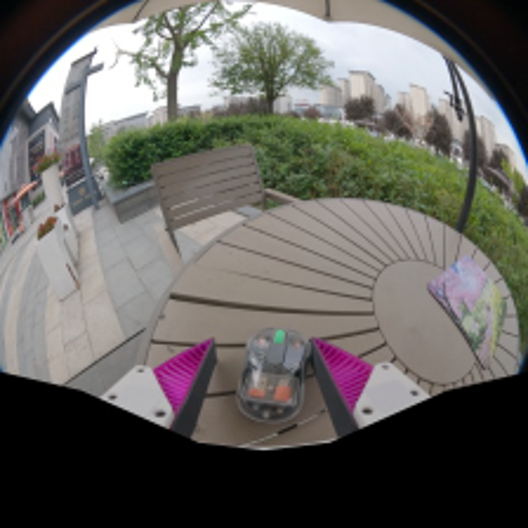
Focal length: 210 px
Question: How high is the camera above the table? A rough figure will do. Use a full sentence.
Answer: The lens's height over the table is 0.20 m.

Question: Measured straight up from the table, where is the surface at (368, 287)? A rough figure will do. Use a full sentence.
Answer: Measured up from the table, the surface at (368, 287) is at 0.00 m.

